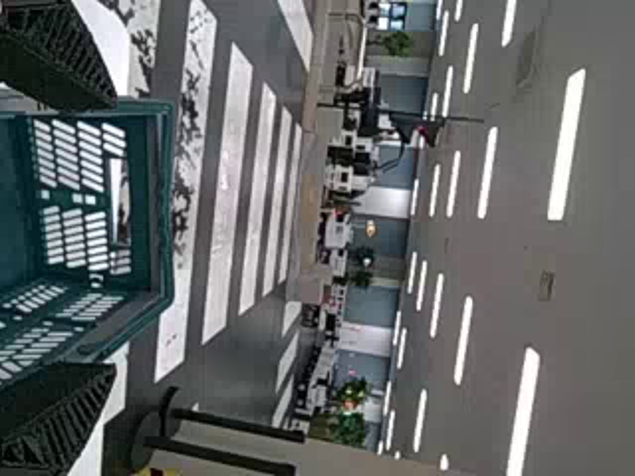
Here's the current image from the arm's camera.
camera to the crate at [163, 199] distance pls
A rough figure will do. It's about 0.39 m away.
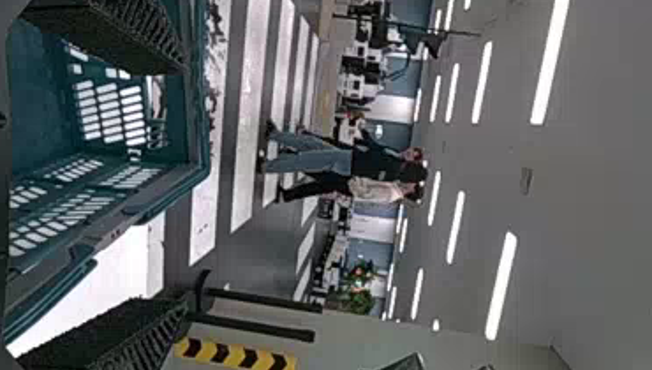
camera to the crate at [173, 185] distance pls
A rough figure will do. It's about 0.37 m away.
